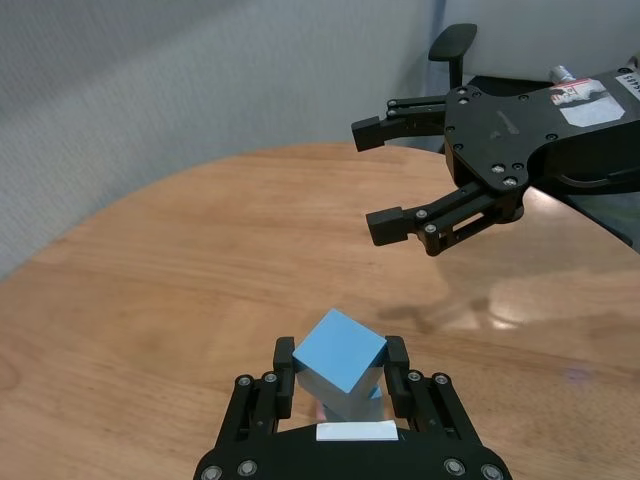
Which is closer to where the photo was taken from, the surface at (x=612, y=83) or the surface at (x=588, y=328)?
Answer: The surface at (x=612, y=83).
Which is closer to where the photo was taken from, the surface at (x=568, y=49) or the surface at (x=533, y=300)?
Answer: The surface at (x=533, y=300).
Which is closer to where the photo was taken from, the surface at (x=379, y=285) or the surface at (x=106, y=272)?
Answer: The surface at (x=379, y=285).
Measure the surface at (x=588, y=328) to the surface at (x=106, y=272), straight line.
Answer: 15.5in.
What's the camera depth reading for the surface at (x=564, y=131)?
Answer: 7.4in.
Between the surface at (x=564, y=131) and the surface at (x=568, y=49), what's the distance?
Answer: 44.3in.
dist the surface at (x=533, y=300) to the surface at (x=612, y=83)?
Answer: 5.8in.
